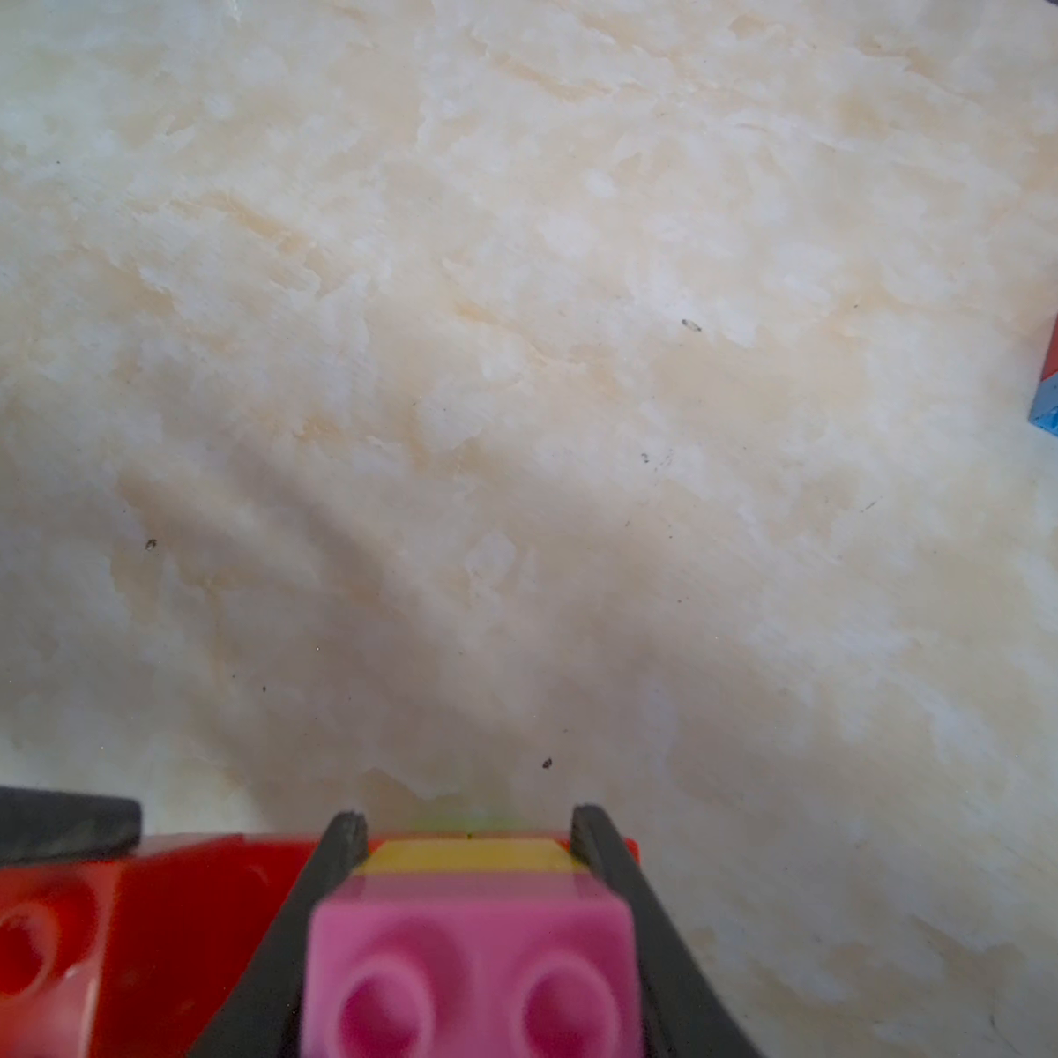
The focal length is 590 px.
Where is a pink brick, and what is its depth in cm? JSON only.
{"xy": [473, 972], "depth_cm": 5.5}
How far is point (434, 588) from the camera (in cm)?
19.0
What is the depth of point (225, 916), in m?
0.090
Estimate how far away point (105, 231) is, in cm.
24.1
